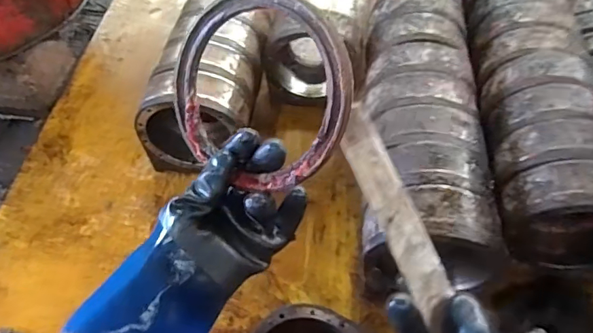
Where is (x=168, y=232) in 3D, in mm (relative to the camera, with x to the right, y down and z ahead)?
(-102, 52, 385)

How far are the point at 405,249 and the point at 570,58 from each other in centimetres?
83.5

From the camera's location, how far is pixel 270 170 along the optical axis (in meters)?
0.394

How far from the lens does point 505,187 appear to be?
927mm

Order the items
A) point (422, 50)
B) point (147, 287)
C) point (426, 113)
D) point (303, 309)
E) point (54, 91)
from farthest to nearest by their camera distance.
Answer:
point (54, 91) > point (422, 50) > point (426, 113) > point (303, 309) > point (147, 287)

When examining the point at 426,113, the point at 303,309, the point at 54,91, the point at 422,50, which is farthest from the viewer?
the point at 54,91

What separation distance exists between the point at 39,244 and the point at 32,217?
0.217ft

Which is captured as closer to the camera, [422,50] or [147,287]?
[147,287]

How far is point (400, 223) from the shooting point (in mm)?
405

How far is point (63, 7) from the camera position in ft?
3.576

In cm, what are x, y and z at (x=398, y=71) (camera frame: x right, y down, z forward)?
(20.6, -19.4, 100.9)

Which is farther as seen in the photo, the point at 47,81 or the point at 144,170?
the point at 47,81

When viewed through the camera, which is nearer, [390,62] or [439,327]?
[439,327]

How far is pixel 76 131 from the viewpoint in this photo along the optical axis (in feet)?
3.758

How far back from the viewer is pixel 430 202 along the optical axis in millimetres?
794

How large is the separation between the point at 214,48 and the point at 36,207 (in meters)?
0.504

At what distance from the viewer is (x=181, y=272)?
379mm

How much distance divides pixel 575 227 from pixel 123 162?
37.21 inches

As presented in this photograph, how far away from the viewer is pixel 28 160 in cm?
108.0

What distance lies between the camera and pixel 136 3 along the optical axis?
1488mm

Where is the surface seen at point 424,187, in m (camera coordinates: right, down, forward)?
(0.207, 0.033, 0.814)

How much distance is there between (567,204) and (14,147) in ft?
3.700

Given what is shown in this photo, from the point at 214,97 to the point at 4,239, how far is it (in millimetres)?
511
